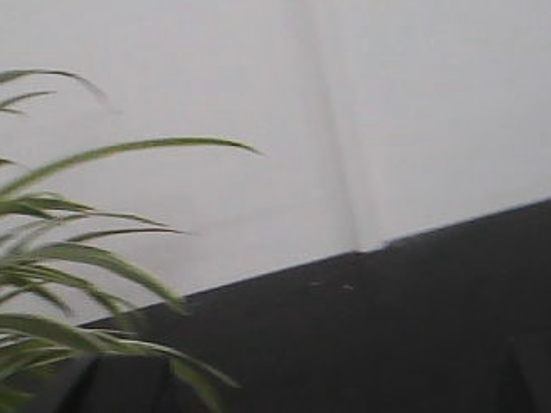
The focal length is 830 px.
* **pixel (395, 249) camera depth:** 85 cm
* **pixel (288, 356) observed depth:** 70 cm
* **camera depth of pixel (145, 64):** 79 cm
